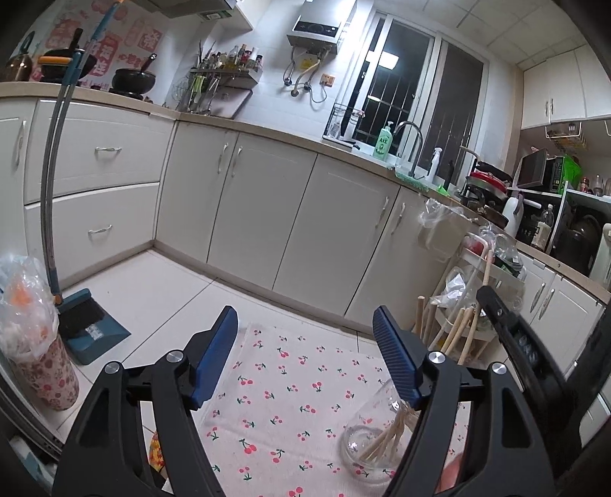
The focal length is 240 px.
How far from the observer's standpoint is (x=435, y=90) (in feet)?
4.139

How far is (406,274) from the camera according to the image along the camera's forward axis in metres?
0.978

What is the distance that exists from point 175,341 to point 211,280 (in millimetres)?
471

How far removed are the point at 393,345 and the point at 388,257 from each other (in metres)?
0.949

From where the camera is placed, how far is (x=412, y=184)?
2.893 ft

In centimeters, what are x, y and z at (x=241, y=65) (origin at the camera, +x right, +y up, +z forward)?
(-41.2, 121.3, 117.3)

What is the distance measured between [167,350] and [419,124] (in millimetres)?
1929

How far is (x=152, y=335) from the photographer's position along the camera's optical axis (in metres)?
0.683

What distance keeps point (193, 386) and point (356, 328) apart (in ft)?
3.877

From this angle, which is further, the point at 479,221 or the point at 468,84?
the point at 468,84

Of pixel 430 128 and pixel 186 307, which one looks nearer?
pixel 186 307

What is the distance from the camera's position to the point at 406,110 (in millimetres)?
1364

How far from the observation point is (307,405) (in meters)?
0.234

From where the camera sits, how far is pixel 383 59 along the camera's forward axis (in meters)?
1.265

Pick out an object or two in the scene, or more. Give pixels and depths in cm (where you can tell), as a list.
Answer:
- cabinets (267, 214): 102.5 cm
- chopsticks (389, 437)
- cherry-print cloth (298, 382): 26.3 cm

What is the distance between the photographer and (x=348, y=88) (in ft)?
4.381

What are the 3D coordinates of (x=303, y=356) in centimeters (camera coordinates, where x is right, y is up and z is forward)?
(-0.1, -15.2, 31.2)

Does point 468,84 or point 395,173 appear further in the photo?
point 468,84
